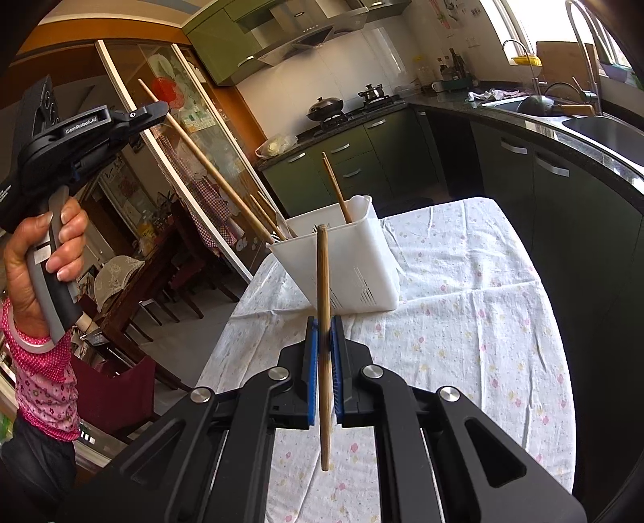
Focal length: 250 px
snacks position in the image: no snacks visible
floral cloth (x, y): column 463, row 322
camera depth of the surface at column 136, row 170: 93.7 in
